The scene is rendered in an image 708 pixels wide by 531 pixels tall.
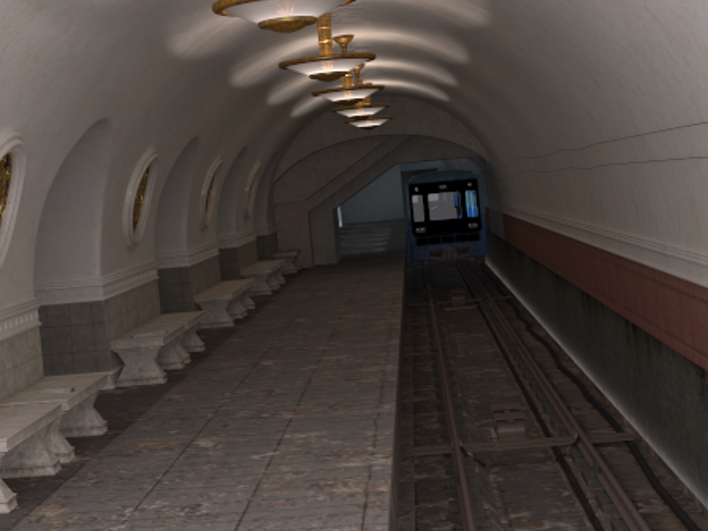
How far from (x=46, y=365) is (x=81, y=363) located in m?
0.39

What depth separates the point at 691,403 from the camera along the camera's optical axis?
12492 mm

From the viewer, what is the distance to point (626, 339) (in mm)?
16068

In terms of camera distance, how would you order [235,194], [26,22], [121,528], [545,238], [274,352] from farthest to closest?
1. [235,194]
2. [545,238]
3. [274,352]
4. [26,22]
5. [121,528]

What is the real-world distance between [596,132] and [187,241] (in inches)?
336

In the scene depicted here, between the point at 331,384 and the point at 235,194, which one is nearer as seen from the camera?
the point at 331,384

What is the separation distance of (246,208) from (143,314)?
36.6ft

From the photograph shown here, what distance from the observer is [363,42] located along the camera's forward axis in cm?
2012

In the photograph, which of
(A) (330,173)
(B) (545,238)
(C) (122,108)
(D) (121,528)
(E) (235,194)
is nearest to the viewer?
(D) (121,528)

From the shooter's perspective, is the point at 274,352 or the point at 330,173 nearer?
the point at 274,352

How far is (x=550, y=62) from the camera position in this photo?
46.1 feet

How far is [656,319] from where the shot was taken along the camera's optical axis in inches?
522

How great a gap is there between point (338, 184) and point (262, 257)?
325 cm

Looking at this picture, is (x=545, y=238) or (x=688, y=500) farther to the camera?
(x=545, y=238)

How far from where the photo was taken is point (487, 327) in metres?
28.5

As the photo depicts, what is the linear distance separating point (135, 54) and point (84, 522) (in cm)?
539

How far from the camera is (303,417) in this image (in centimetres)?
1230

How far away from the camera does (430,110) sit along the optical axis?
3344 cm

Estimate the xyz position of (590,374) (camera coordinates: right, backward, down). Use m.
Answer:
(3.28, -19.97, 1.52)

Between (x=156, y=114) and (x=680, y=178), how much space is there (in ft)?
22.7

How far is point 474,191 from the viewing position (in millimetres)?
38994

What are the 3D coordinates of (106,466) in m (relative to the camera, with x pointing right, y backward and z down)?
(-1.90, -10.76, 1.55)

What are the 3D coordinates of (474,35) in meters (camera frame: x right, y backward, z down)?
(1.37, -16.14, -2.63)
